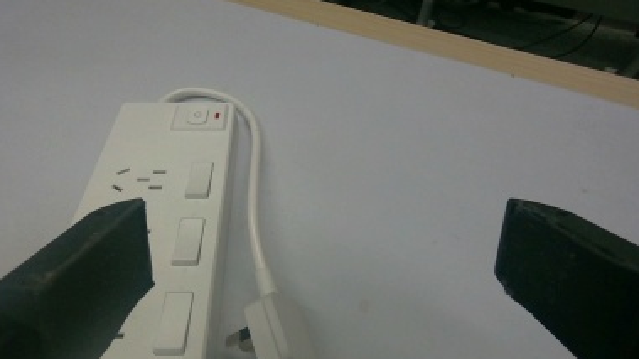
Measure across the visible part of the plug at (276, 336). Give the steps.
True size ≈ 3.3 cm
Edge pixels: (240, 347), (305, 328)
Size in pixels = √((305 - 240)² + (347 - 328)²) = 68 px
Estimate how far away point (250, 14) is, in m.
0.416
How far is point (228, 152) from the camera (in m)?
0.245
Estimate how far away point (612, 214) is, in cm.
24.4
